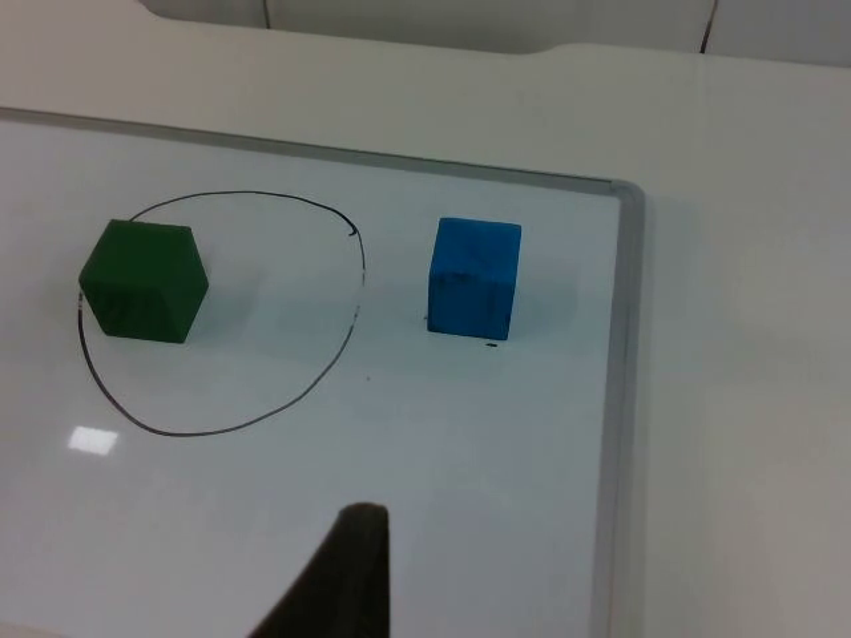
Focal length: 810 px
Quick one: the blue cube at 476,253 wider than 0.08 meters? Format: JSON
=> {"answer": false}
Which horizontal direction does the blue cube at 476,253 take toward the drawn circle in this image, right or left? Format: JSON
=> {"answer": "left"}
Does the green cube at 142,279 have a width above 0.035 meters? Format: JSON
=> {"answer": true}
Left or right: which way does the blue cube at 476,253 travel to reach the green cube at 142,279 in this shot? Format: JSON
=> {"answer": "left"}
